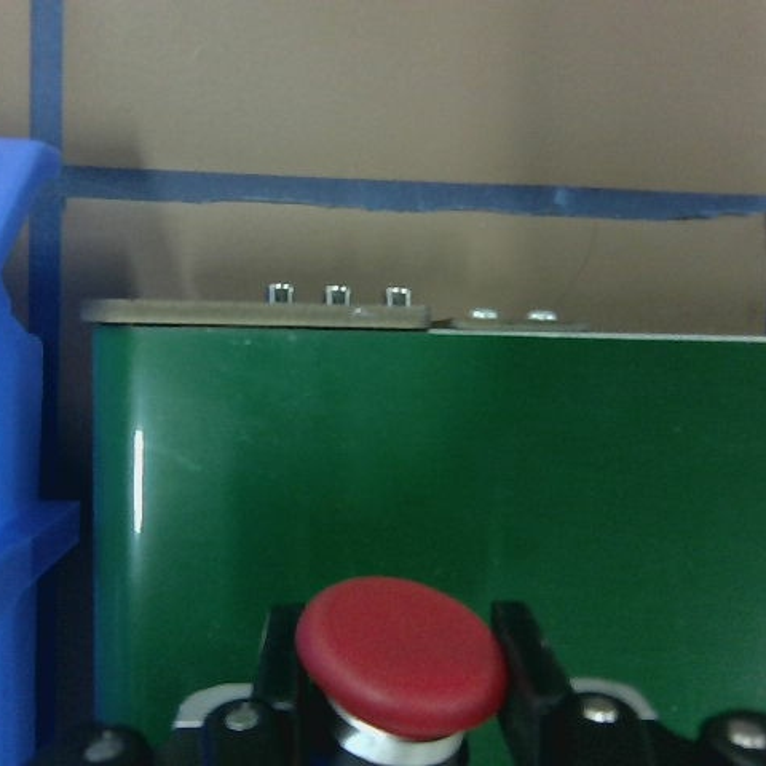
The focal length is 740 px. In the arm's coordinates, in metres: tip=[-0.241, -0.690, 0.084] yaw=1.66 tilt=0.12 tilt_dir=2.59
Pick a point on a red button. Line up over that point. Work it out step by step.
Red button: pixel (396, 653)
Going straight down, the gripper lands at: (397, 651)
Gap right in the picture ≈ -0.004 m
Gap up in the picture ≈ 0.010 m
Picture right, in the arm's axes = (cos(yaw), sin(yaw)) = (cos(1.66), sin(1.66)) = (-0.089, 0.996)
Picture up, in the arm's axes = (-sin(yaw), cos(yaw)) = (-0.996, -0.089)
Move = gap right · picture right + gap up · picture up = -0.004 · (-0.089, 0.996) + 0.010 · (-0.996, -0.089) = (-0.010, -0.005) m
Goal = tip + move = (-0.241, -0.690) + (-0.010, -0.005) = (-0.251, -0.695) m
Length of the move = √((-0.010)² + (-0.005)²) = 0.011 m
Lined up to begin with (within 0.02 m)? 0.011 < 0.02, so yes
